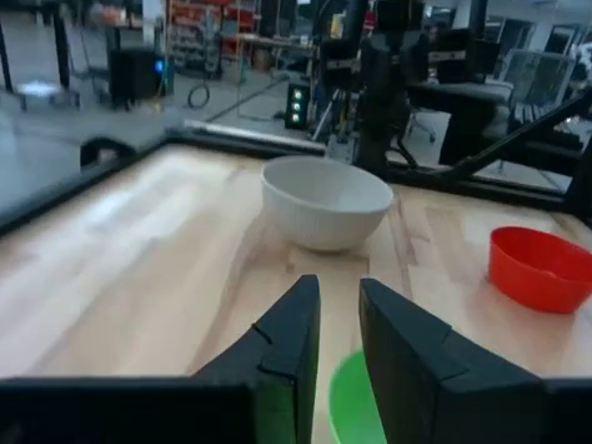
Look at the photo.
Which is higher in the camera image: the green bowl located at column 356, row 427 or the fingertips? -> The fingertips.
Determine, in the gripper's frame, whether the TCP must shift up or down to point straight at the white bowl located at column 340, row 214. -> Down.
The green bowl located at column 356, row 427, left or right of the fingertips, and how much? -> Right 23 mm.
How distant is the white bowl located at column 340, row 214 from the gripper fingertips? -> Approx. 282 mm.
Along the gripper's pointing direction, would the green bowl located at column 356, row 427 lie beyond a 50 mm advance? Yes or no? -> Yes.
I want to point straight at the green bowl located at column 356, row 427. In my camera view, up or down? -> Down.
